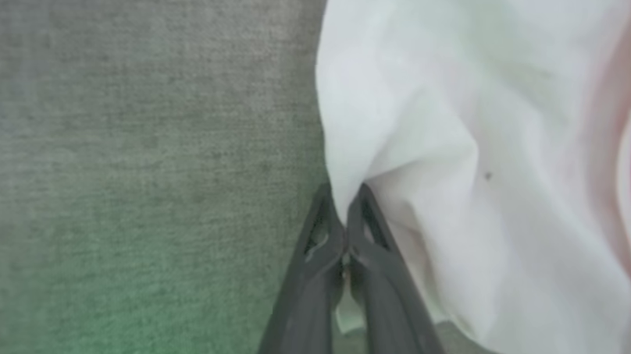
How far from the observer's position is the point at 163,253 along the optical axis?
9.3 cm

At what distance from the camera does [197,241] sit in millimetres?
94

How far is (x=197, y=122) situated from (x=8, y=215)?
0.145 feet

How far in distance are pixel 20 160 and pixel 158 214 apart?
0.031 metres

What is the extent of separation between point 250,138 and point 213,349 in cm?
5.2

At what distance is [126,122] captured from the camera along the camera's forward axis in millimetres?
89

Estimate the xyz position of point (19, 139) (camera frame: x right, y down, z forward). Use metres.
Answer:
(-0.064, -0.008, 0.086)

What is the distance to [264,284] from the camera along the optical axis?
0.097 meters

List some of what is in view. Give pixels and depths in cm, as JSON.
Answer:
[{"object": "sleeve", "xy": [472, 100], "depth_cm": 9.4}]

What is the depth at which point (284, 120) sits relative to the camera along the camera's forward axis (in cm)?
9.4

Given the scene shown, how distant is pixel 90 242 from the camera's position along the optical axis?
0.090m

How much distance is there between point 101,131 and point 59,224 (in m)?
0.022

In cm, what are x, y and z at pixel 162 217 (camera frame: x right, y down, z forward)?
(-3.5, 0.9, 9.2)

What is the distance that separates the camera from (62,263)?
0.296ft

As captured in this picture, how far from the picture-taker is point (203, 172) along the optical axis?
92mm
